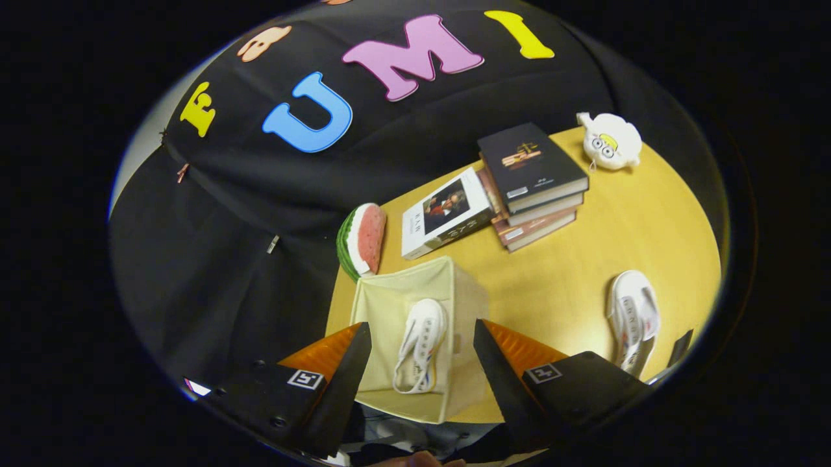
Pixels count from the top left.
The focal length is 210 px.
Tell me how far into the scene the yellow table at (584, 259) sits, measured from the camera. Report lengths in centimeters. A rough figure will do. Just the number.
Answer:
31
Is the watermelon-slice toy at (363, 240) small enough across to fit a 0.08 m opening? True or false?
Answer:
False
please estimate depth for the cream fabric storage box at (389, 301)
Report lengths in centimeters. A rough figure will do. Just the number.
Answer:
40
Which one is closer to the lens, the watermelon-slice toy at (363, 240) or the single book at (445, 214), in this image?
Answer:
single book
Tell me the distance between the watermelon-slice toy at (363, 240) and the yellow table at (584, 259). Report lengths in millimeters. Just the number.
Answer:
530
